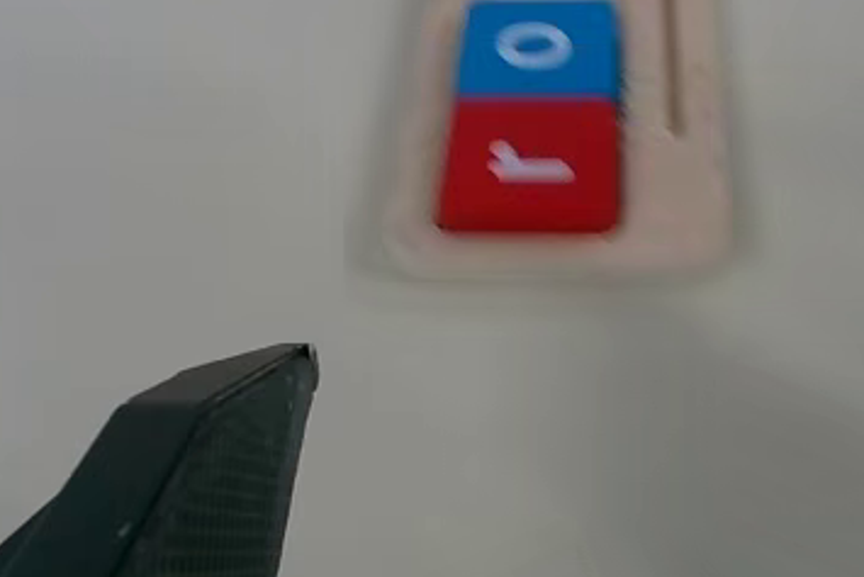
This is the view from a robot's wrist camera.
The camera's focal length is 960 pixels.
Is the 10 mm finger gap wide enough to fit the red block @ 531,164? no
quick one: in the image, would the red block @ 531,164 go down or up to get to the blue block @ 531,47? up
